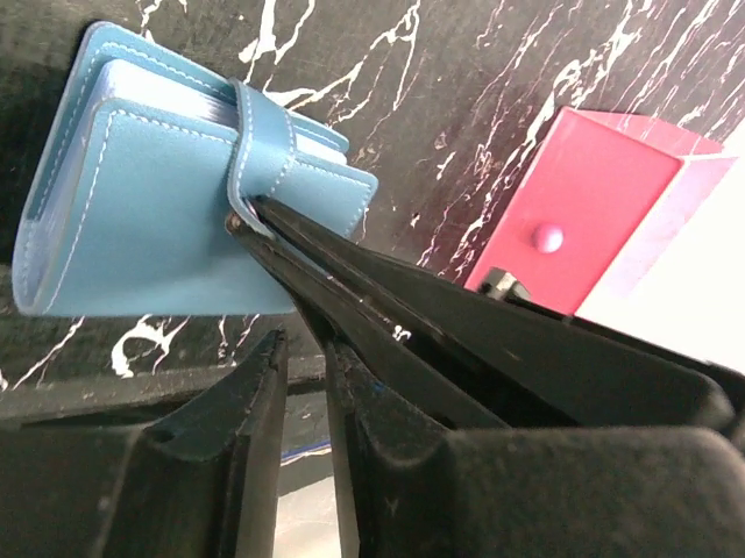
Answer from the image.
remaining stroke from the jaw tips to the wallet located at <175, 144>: 0.024 m
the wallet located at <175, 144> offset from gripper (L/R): left 0.032 m
